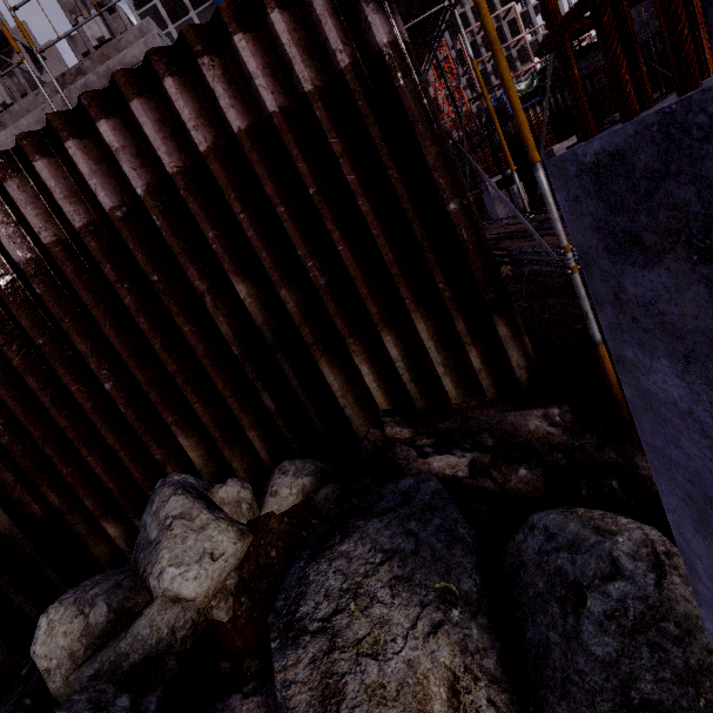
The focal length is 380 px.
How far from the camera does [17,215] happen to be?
197 inches

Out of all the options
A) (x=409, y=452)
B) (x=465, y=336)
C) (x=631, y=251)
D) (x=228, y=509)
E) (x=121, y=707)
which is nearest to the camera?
(x=631, y=251)

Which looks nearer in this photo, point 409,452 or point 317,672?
point 317,672

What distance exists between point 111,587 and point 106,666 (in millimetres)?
737

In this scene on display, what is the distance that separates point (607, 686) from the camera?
2198 millimetres

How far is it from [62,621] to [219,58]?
6.45 meters

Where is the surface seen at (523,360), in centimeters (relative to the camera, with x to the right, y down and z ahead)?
(244, 5, 554)

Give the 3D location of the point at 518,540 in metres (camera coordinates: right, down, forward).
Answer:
(1.31, 1.49, 3.09)

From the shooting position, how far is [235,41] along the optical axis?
14.3 feet

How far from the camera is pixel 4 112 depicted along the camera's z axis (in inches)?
288

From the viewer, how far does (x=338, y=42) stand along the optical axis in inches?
172

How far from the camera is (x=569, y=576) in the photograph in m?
2.58

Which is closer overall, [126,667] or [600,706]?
[600,706]

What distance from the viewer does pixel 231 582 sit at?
4.03 metres

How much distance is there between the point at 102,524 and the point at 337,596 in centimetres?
524

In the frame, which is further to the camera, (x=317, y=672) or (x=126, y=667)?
(x=126, y=667)

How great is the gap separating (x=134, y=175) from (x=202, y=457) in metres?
4.11

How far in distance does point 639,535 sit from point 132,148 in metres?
6.51

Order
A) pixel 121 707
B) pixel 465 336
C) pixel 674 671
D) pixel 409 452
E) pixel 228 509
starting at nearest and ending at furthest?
1. pixel 674 671
2. pixel 121 707
3. pixel 228 509
4. pixel 409 452
5. pixel 465 336

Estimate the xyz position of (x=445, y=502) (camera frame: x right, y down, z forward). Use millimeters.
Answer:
(872, 1427, 3720)

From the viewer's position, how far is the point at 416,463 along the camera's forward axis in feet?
15.4

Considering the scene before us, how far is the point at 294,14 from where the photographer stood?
4.41 metres

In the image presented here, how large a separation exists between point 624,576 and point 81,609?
4.76 m
